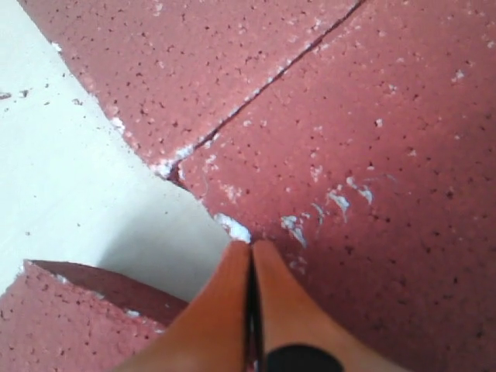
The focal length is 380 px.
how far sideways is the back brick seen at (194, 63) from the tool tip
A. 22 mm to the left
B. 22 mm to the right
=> A
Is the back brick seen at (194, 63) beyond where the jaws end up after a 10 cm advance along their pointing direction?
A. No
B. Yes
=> A
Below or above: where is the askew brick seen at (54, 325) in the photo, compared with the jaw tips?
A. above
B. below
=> B
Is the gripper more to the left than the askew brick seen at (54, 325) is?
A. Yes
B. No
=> B
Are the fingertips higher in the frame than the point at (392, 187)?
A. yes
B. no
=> B
